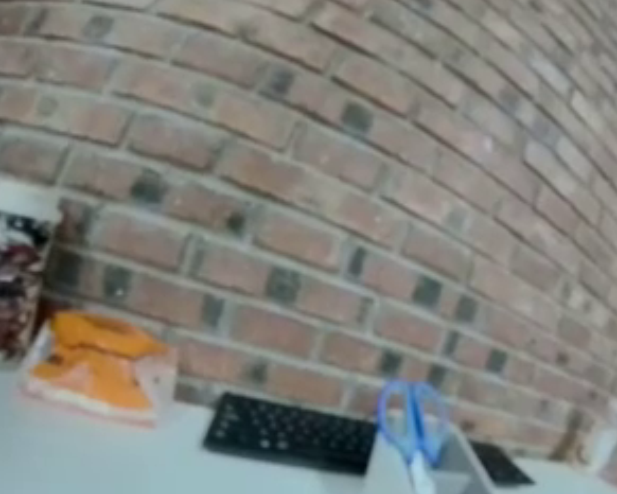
The surface at column 406, row 484 is at a depth of 175 millimeters.
From where the picture was taken, the surface at column 569, row 422 is about 460 millimeters away.
The surface at column 444, row 217 sits 437 millimeters from the camera.
In camera coordinates, the surface at column 414, row 344 has a depth of 421 millimeters.
